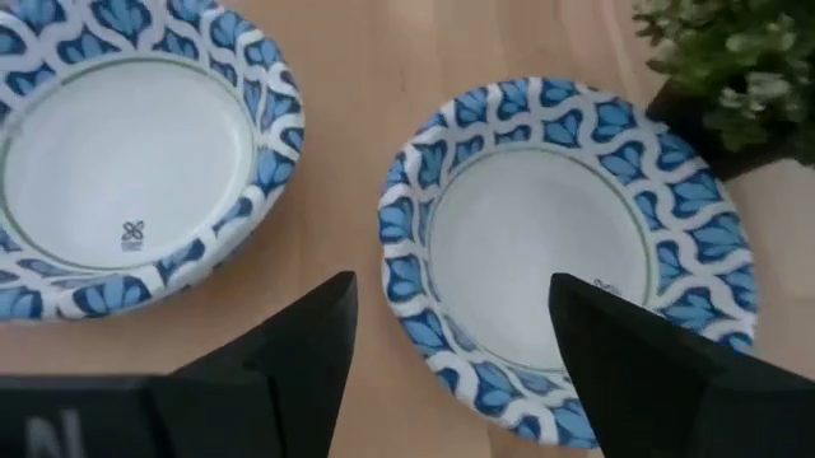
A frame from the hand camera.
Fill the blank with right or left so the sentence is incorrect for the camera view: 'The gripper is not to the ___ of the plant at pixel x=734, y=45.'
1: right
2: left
2
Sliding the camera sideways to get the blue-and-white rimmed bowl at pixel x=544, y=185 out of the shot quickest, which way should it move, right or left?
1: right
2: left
2
